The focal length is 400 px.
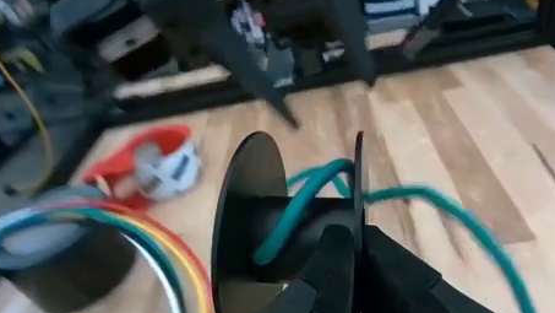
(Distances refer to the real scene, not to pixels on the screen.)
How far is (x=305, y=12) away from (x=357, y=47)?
1.345 ft

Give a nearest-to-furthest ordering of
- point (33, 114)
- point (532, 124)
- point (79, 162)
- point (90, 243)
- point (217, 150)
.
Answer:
point (90, 243) → point (532, 124) → point (217, 150) → point (79, 162) → point (33, 114)

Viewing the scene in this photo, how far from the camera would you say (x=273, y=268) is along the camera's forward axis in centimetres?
11.8

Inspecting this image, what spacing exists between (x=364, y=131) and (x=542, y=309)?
0.951 ft

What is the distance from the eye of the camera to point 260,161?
0.135 meters

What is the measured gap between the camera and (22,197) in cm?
225.6

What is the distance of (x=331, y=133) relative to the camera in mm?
523

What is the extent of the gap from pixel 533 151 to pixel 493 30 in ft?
0.975

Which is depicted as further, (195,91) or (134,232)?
(195,91)

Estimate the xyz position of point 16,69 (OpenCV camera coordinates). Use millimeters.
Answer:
(-1973, -655, 3191)

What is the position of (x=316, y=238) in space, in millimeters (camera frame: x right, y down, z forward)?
(12, 24, 116)

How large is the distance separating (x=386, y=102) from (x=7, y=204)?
2.351m

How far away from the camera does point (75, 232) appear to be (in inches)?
13.93

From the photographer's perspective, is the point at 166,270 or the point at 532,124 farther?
the point at 532,124

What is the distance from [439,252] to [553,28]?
1.465 ft

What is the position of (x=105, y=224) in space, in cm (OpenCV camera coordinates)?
(-15.0, 6.0, 35.7)

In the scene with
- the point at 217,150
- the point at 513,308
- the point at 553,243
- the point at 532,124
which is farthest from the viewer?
the point at 217,150

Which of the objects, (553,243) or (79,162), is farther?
(79,162)

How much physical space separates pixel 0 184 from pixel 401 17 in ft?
9.770

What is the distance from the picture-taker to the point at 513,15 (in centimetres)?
63.2

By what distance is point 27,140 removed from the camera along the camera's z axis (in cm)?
288.2

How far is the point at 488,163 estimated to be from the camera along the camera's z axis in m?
0.403

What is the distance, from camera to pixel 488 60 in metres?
0.583
